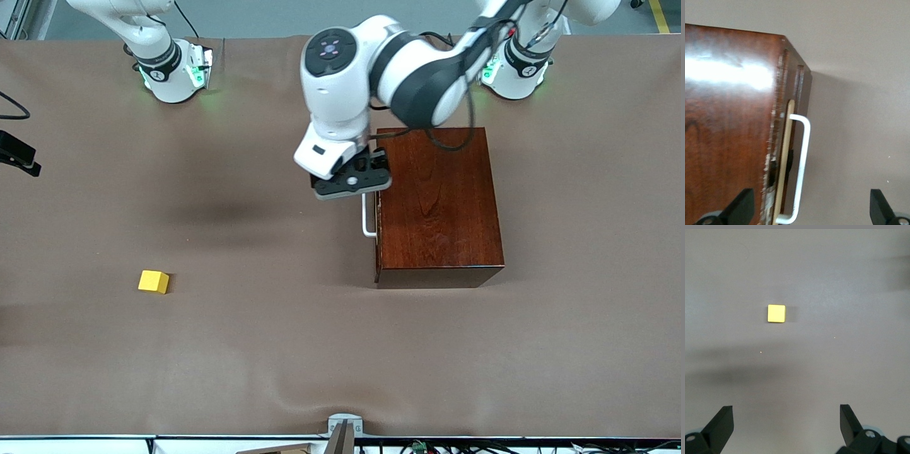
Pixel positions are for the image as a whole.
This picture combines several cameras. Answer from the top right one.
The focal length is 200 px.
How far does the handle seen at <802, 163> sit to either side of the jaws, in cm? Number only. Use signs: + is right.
-2.1

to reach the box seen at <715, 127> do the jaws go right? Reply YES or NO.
NO

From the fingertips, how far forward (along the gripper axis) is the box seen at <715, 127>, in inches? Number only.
3.1

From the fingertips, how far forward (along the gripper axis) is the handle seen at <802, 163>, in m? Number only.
0.123

